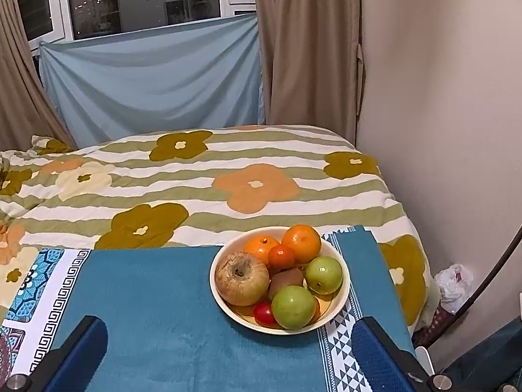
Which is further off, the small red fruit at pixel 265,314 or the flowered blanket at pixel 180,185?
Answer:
The flowered blanket
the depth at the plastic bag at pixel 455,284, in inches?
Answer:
26.4 in
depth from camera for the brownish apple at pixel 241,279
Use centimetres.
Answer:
36.0 cm
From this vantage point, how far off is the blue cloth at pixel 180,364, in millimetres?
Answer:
341 mm
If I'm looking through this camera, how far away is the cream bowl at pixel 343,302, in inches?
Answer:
13.9 in
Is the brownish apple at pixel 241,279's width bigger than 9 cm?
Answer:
No
